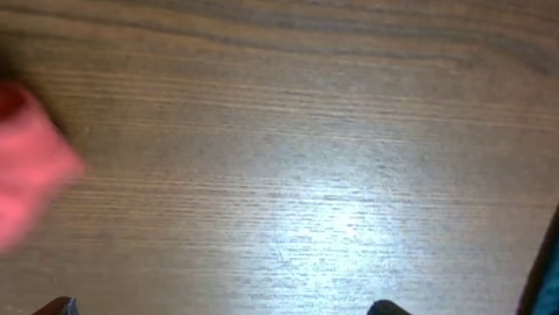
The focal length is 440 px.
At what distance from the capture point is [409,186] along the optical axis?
0.243 m

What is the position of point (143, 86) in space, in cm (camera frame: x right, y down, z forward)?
(-6.0, -3.1, 18.6)

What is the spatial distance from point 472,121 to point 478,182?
37 millimetres

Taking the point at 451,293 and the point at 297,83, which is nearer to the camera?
the point at 297,83

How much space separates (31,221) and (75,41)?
8.9 cm

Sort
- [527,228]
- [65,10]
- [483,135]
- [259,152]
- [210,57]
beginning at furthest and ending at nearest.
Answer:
[527,228], [483,135], [259,152], [210,57], [65,10]

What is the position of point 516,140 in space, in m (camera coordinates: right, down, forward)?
(0.123, -0.009, 0.248)

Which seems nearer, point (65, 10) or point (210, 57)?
point (65, 10)

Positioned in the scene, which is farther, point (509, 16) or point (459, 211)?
point (459, 211)

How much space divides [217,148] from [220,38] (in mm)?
51

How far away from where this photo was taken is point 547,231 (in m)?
0.281

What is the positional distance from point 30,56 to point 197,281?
13.8 centimetres

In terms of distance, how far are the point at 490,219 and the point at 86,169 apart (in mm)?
222

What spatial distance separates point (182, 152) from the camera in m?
0.202

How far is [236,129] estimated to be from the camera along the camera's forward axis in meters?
0.205

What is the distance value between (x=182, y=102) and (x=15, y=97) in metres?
0.070

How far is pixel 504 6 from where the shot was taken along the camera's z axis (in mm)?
216

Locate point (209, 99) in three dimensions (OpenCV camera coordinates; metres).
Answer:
(-0.032, -0.026, 0.196)

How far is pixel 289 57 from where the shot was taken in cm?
19.9

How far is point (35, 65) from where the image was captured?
17.1 cm

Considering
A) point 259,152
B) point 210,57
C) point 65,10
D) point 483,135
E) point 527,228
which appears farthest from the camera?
point 527,228

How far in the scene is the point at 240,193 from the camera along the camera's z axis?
21.8 cm

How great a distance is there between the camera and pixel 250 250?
0.233 m
